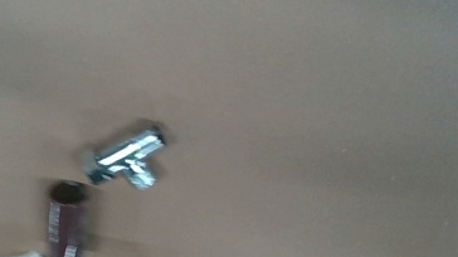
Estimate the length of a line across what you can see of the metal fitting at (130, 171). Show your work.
Physical span ≈ 3.5 cm
Edges: (119, 142), (137, 188)
Apparent span = √((137 - 119)² + (188 - 142)²) = 49 px
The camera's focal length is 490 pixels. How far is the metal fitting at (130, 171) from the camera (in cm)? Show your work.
Depth = focal length × physical span / apparent span = 490 × 3.5 / 49 = 35.0 cm
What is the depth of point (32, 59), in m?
0.317
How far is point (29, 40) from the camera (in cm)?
31.0
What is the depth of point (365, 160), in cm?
33.3
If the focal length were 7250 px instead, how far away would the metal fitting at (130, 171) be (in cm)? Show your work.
Depth = focal length × physical span / apparent span = 7250 × 3.5 / 49 = 517.9 cm
